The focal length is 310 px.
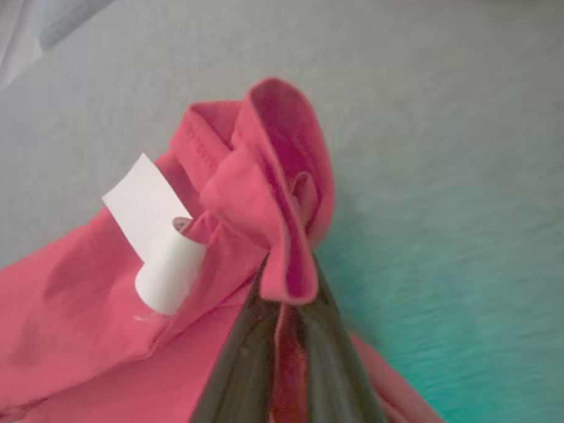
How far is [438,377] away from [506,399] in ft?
0.066

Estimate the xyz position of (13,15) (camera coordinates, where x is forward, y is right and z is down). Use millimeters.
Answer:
(1790, -1578, -1156)

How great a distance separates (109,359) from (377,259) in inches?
4.84

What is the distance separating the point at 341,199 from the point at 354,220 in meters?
0.010

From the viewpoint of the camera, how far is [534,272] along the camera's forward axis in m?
0.095

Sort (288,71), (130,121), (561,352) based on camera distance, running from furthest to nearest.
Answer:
1. (130,121)
2. (288,71)
3. (561,352)

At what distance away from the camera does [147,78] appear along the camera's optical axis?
0.651 ft

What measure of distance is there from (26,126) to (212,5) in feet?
0.582

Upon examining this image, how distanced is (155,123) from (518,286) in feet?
0.616

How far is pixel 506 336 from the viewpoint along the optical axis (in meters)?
0.092

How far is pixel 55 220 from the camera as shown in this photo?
18.3 centimetres

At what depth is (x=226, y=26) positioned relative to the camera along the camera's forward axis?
7.44 inches

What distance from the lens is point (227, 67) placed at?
0.573 feet

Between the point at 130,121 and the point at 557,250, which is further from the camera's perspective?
the point at 130,121

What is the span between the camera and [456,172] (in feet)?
0.370

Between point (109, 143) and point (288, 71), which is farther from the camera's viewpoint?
point (109, 143)

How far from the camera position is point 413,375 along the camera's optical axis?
9.8cm

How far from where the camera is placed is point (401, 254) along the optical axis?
4.34 inches

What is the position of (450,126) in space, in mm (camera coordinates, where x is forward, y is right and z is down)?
(119, 65, -33)

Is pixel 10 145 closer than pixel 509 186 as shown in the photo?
No

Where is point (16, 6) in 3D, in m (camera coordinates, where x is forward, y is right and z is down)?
(1.830, -1.590, -1.233)

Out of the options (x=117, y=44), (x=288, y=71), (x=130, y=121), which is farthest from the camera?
(x=117, y=44)

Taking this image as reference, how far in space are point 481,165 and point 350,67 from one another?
0.073 metres
